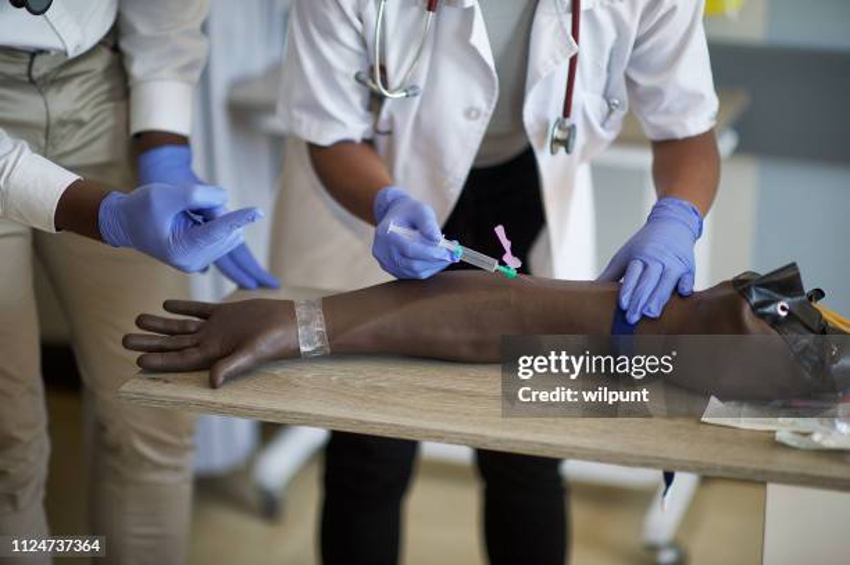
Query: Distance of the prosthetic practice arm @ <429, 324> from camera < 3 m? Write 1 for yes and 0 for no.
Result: 1
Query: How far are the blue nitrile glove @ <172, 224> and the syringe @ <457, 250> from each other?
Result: around 0.29 m
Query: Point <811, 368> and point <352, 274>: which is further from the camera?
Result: point <352, 274>
